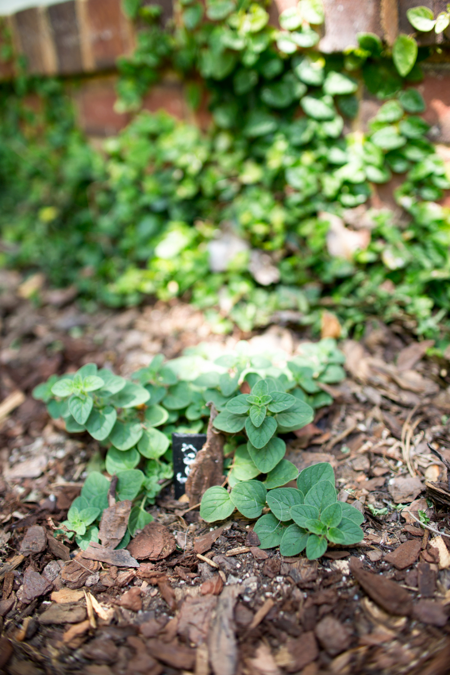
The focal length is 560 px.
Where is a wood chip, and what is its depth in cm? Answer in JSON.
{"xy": [109, 555], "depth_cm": 37.1}
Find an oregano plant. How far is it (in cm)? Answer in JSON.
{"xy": [290, 511], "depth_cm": 35.3}
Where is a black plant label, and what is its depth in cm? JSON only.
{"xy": [185, 457], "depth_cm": 40.5}
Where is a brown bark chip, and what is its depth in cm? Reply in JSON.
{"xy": [206, 465], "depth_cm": 39.5}
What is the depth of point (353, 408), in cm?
45.7
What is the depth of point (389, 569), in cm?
34.8
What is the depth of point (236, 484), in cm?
37.8
